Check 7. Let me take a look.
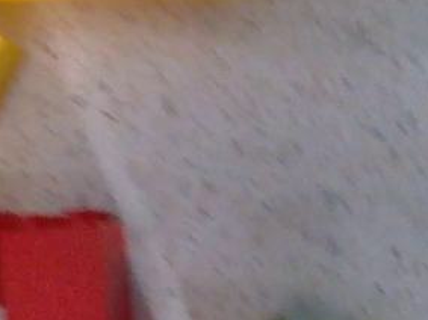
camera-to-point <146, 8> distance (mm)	205
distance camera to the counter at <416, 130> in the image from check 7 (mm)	190
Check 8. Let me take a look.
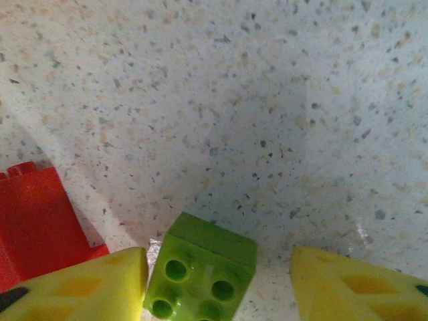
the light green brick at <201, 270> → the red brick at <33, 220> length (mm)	63
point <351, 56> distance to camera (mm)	82
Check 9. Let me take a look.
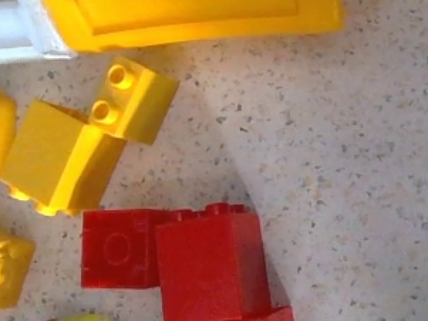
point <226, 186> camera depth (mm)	244
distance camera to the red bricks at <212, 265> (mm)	208
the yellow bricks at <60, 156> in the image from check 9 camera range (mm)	243
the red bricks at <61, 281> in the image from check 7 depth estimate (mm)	166
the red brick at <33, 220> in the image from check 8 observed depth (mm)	93
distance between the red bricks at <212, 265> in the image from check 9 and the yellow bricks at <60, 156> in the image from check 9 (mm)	82
